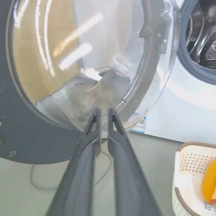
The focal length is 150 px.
1. What distance separates point 1,181 from point 168,186? Answer in m. Return JSON.
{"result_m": 0.680}
2. What's the depth of point 179,199 in this frame? Answer in m. Return JSON.
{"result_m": 0.367}
3. Depth reading at point 162,160? Answer in m. Return JSON.
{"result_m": 0.617}
4. As seen in the photo, which lies farther from the camera: point 193,28 or point 168,186? Return JSON.
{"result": "point 193,28"}
5. Can you tell how far point 206,159 is from the camera? Answer in m. Return JSON.
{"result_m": 0.502}
6. How far from the camera would you say point 197,50 is? Answer in m. Return JSON.
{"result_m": 0.746}
